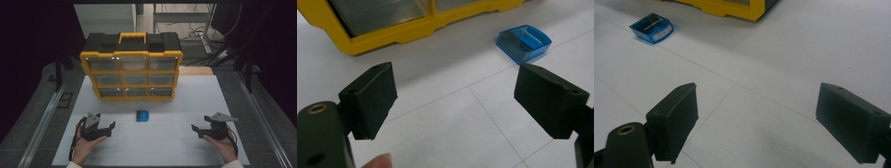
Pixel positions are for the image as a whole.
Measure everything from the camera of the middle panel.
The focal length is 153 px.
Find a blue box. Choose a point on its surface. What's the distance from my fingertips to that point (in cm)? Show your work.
Where the fingertips would meet: at (452, 77), depth ~ 10.8 cm
Blue box: at (523, 42), depth ~ 20.1 cm
Ahead = object depth - fingertip depth = 20.1 - 10.8 = 9.3 cm
Right of the fingertips ~ 9.9 cm
Down from the fingertips ~ -5.0 cm
Straight-line distance = sqrt(ahead**2 + right**2 + down**2) = sqrt(9.3**2 + 9.9**2 + (-5.0)**2) = 14.5 cm
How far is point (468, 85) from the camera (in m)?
0.185
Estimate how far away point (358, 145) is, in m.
0.143
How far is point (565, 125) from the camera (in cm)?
7.0
